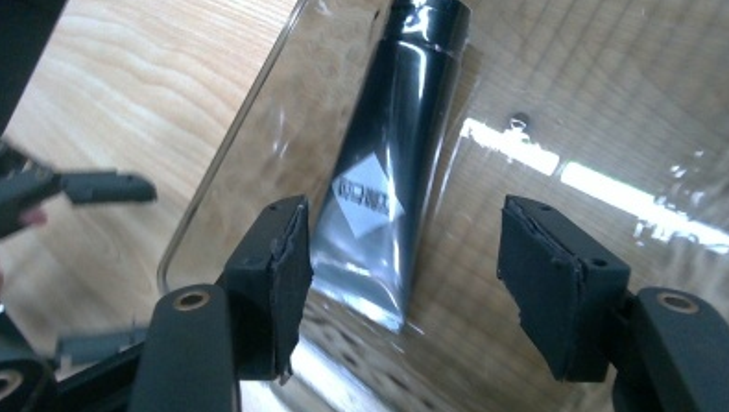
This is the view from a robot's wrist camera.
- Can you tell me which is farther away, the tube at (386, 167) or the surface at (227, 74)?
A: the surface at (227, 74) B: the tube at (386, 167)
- A
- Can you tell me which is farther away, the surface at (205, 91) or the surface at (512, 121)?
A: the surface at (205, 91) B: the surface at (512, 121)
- A
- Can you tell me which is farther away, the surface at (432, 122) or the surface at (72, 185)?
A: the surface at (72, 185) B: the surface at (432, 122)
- A
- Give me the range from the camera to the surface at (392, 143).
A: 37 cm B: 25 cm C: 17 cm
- C
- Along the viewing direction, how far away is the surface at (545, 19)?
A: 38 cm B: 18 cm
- B
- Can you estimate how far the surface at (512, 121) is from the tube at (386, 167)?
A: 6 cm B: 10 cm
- A
